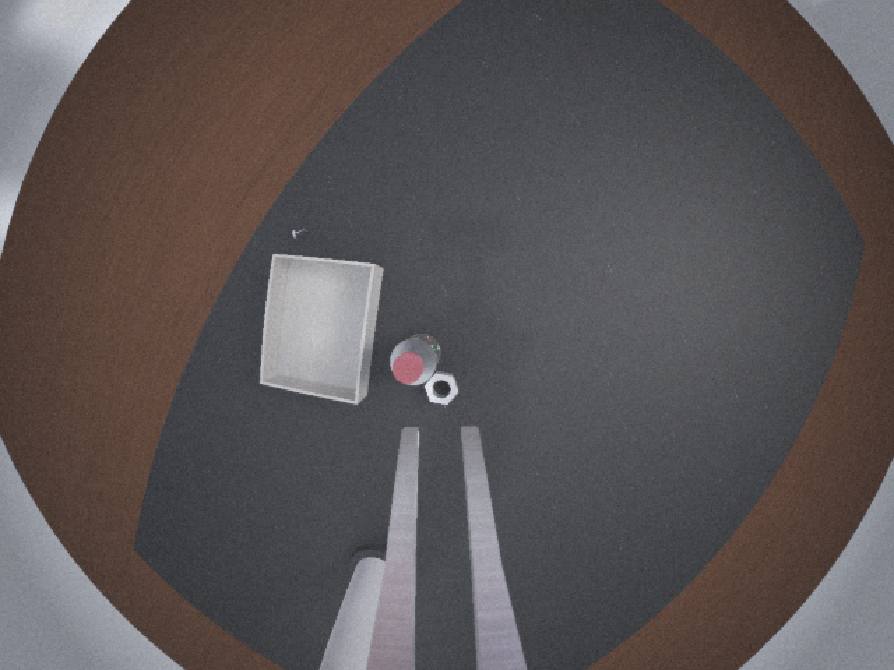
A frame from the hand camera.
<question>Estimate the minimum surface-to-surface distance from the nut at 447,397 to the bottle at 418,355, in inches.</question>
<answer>0.3</answer>
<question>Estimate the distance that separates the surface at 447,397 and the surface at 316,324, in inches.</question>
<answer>8.2</answer>
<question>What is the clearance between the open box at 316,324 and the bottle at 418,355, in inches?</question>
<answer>1.7</answer>
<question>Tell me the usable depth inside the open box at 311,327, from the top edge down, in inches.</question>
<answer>1.8</answer>
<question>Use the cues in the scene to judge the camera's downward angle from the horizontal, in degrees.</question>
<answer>85</answer>
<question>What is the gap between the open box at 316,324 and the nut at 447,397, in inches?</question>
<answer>3.1</answer>
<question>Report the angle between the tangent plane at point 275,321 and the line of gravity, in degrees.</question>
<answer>2</answer>
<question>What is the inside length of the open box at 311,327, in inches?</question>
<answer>6.7</answer>
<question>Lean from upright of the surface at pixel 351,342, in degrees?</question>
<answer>90</answer>
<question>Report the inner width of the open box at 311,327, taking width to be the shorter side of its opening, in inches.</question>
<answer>5.4</answer>
